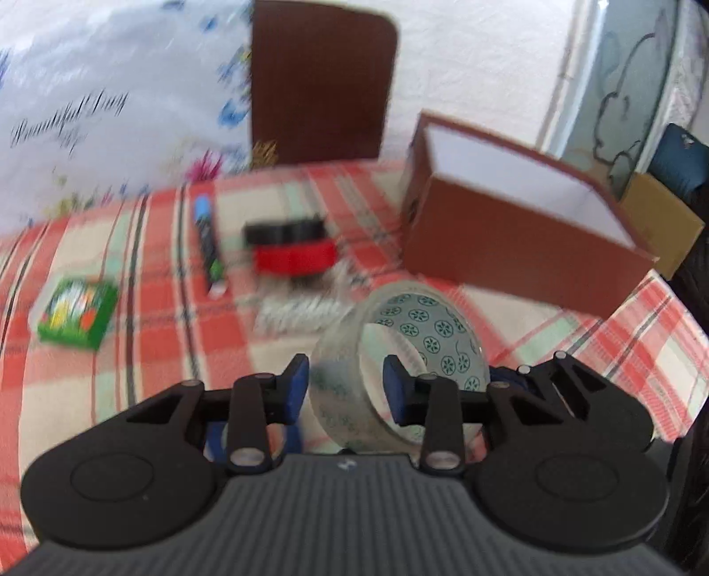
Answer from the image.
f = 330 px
<question>How far into the scene is the checked cloth located at <133, 355>, counting from the camera?</question>
<answer>Somewhere near 7.9 inches.</answer>
<question>Is the separation between the surface at <223, 94> and the camera under 20 inches?</question>
<answer>Yes.</answer>
<question>Is the surface at <127, 52> out past 4.4 inches from the camera?</question>
<answer>Yes.</answer>
<question>Can the camera see the brown open box right now?</question>
<answer>Yes.</answer>
<question>From this vantage point, how far off is the dark marker?</question>
<answer>I'd say 10.9 inches.</answer>
<question>I want to know how far the green card box is from the camera.</question>
<answer>Its depth is about 7.5 inches.</answer>
